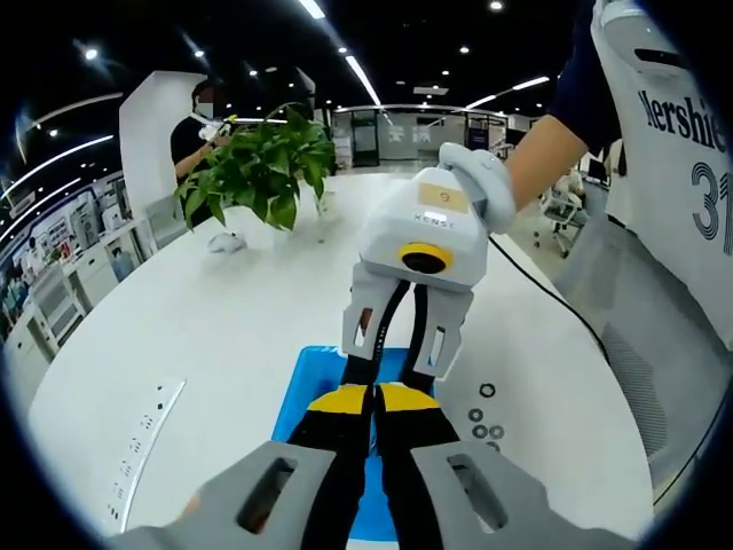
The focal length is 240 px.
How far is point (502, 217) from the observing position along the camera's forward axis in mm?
116

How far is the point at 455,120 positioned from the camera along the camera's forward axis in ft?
16.894

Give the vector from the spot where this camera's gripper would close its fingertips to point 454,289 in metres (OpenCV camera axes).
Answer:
(0.051, -0.050, 0.036)

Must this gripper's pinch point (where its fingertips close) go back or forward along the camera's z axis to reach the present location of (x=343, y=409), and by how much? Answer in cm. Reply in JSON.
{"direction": "back", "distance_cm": 3.0}

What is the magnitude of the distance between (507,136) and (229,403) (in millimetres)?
5449

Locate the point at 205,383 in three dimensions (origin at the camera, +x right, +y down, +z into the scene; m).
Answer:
(-0.206, 0.134, 0.228)

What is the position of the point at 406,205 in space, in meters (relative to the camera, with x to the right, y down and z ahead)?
(0.016, -0.033, 0.109)

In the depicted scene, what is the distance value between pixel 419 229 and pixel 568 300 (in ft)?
1.328

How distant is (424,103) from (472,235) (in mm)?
6875

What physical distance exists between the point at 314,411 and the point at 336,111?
6.966 metres

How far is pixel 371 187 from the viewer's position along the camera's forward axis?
3.749ft

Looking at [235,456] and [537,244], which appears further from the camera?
[537,244]

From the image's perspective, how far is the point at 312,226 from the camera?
0.677 m

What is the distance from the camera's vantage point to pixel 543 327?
0.918 ft

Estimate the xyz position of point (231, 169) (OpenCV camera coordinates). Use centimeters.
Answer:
(-27.7, -21.3, 39.0)

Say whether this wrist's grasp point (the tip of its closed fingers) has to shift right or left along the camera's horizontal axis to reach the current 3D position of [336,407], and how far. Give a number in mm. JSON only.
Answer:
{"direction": "left", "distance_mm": 18}

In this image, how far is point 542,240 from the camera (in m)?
2.241

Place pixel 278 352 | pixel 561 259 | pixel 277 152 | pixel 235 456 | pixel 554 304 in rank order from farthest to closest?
pixel 561 259, pixel 277 152, pixel 554 304, pixel 278 352, pixel 235 456

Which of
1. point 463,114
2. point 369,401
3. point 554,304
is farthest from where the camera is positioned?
point 463,114

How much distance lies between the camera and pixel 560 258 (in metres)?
1.881

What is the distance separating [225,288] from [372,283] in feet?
1.268

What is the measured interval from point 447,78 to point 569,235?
4090mm

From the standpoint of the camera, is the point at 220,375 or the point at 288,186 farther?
the point at 288,186

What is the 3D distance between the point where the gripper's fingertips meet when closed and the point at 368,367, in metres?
0.034

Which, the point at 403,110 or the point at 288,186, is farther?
the point at 403,110

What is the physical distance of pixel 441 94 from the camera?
4.504 meters

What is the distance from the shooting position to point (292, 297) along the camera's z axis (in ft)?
1.259
